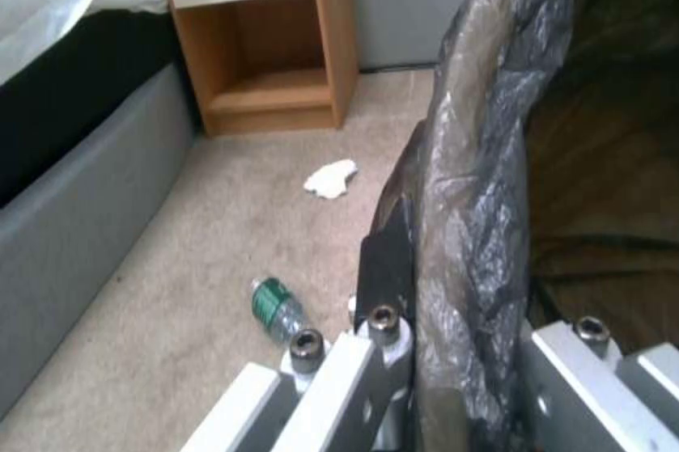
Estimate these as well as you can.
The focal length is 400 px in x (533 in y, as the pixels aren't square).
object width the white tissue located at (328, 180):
11.4 cm
